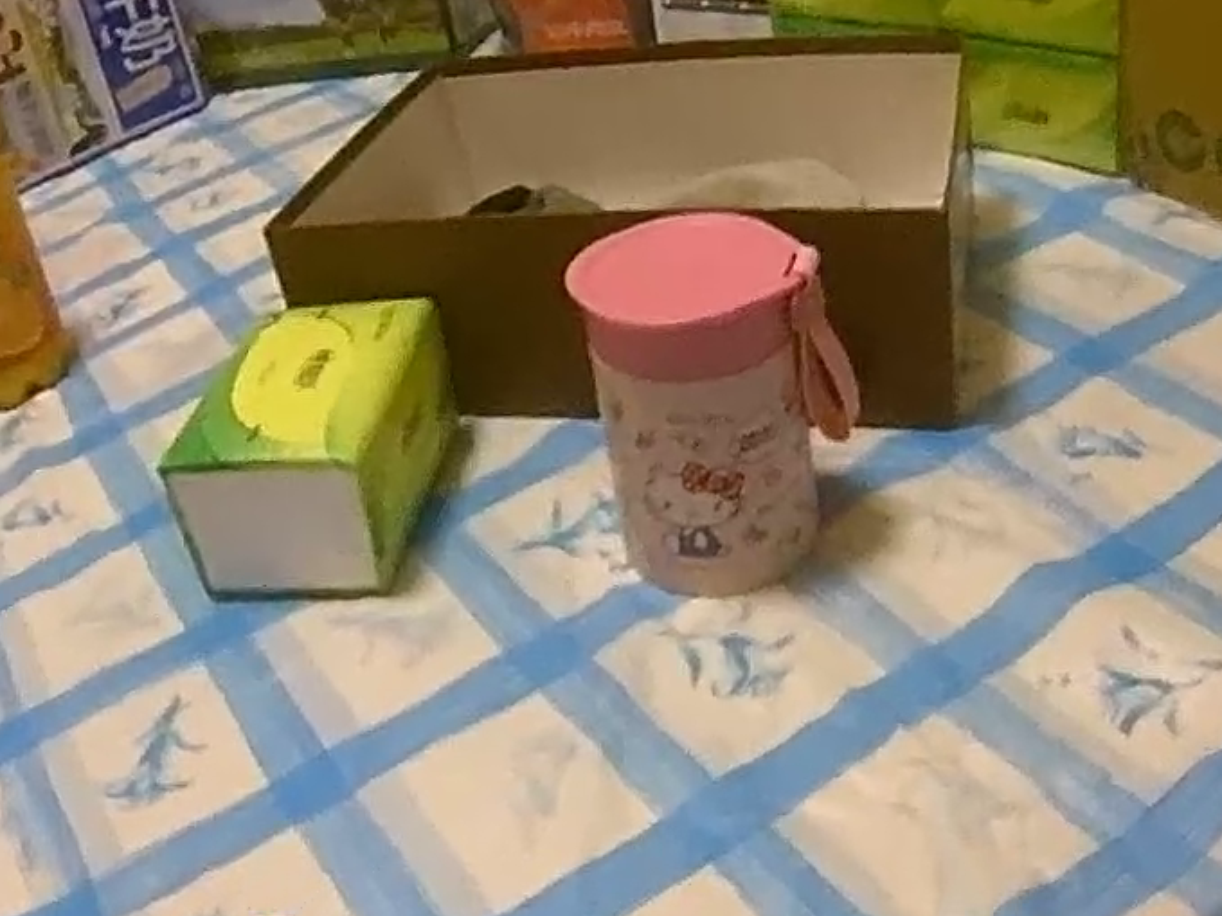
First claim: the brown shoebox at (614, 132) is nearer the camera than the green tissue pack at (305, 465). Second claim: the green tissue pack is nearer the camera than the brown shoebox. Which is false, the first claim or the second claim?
The first claim.
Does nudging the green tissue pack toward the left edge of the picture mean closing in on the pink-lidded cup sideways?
No.
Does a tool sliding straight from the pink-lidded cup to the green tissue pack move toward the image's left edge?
Yes.
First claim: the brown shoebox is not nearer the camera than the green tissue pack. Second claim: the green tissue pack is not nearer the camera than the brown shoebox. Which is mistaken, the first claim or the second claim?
The second claim.
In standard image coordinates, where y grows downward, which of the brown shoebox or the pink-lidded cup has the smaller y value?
The brown shoebox.
